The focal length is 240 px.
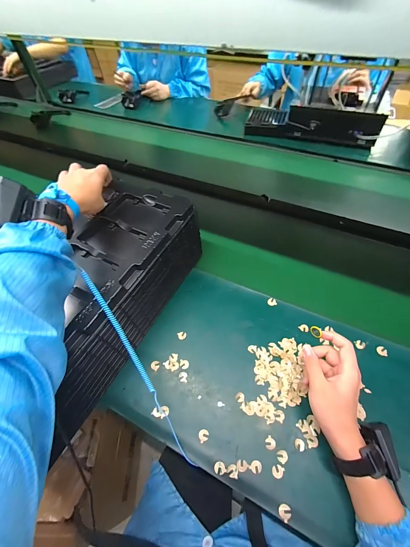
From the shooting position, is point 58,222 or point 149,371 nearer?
point 58,222

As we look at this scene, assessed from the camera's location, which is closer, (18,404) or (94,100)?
(18,404)

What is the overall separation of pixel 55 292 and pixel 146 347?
232 millimetres

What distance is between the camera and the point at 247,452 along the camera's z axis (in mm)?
382

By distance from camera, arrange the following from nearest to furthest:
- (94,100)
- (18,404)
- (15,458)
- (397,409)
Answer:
1. (15,458)
2. (18,404)
3. (397,409)
4. (94,100)

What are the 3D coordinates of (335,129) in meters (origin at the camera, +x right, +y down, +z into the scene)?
(0.480, -0.522, 0.915)

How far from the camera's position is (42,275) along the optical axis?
1.030 ft

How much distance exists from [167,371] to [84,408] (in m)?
0.158

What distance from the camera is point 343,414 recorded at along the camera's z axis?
328mm

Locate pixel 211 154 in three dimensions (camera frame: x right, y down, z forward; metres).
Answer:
(0.029, -0.508, 1.082)

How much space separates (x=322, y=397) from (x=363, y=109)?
1033 mm

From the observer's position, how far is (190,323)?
0.529m

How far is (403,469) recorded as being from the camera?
0.355 meters

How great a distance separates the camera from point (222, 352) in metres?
0.483

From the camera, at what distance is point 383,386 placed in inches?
16.85

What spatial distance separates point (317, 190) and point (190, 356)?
76.3 cm

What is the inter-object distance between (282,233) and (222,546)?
0.772 meters

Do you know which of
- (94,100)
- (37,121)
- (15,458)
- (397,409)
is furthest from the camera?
(94,100)

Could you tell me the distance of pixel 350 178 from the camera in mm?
927

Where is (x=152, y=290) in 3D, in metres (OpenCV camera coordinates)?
(-0.108, 0.038, 0.500)

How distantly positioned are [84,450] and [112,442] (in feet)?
0.685

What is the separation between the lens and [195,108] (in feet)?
4.734

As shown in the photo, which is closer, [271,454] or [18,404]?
[18,404]
